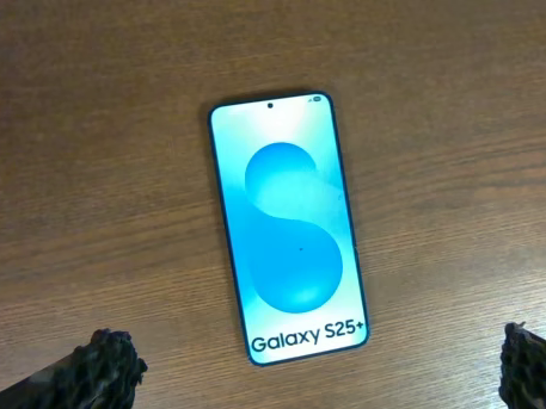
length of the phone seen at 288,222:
15.7 cm
